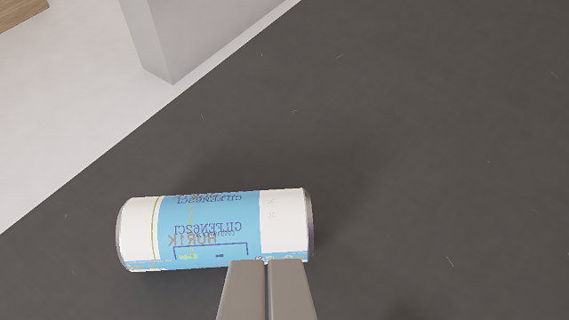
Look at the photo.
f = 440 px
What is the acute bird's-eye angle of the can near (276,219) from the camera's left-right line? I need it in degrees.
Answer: 3
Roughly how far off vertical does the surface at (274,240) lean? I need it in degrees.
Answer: 39
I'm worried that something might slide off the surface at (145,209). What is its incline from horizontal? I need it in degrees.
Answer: 10
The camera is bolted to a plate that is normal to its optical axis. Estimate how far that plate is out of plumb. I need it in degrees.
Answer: 52
